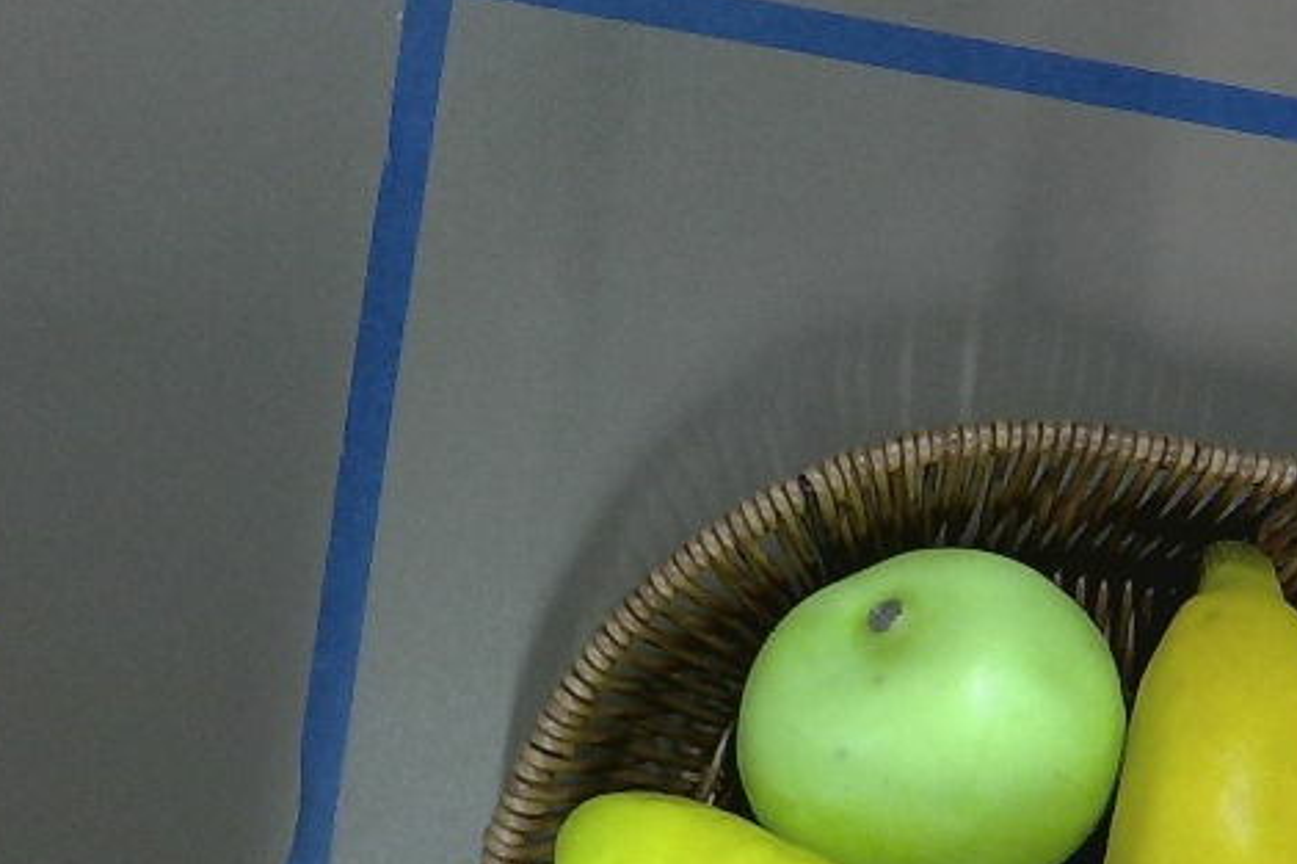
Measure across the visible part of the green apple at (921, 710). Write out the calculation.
Physical size ~ 7.1 cm
Edges: (773, 630), (1102, 809)
Size in the image = sqrt((1102 - 773)**2 + (809 - 630)**2) = 375 px
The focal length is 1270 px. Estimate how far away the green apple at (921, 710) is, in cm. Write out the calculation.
Depth = focal length * physical size / size in the image = 1270 * 7.1 / 375 = 24.0 cm
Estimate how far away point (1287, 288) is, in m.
0.302
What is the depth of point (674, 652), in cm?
26.8
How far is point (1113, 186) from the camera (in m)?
0.296
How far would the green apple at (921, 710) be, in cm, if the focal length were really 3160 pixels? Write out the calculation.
Depth = focal length * physical size / size in the image = 3160 * 7.1 / 375 = 59.8 cm
